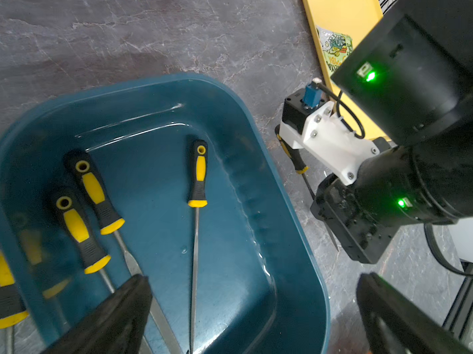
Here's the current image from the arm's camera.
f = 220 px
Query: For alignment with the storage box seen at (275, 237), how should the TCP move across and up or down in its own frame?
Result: The gripper should go 21 millimeters right and 75 millimeters down.
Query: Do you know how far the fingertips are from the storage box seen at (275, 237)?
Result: I estimate 124 millimeters.
